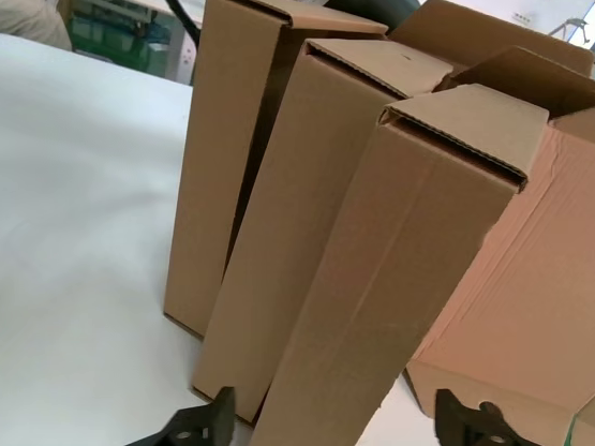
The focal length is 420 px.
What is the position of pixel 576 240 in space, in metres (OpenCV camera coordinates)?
(0.211, 0.013, 0.307)

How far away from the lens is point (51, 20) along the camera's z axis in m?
1.07

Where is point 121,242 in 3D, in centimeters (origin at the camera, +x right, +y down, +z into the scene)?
(-15.6, 1.8, 37.8)

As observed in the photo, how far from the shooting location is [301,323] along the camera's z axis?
18.7 centimetres

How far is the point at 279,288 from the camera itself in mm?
222

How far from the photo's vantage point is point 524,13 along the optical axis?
3743mm

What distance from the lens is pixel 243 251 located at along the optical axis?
0.737ft

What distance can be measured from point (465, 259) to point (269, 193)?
9.9cm

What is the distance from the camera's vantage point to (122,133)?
532 mm

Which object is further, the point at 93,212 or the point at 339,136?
the point at 93,212

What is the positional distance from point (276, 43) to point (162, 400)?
23.0 cm

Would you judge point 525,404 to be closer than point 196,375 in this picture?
No

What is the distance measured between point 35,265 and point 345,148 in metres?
0.27

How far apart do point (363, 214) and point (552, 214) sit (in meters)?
0.22

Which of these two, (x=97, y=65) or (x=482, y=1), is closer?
(x=97, y=65)

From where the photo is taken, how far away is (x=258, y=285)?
0.23 m

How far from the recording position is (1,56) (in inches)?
22.51

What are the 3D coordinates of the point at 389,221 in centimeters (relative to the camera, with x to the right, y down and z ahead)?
(3.3, -0.1, 15.0)

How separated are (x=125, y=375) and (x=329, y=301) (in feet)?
0.59

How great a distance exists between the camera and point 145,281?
352 millimetres

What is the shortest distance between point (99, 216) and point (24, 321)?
5.22 inches

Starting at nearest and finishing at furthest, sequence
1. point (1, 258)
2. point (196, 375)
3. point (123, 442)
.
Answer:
point (123, 442) → point (196, 375) → point (1, 258)

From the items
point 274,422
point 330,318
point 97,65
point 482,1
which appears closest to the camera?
point 330,318
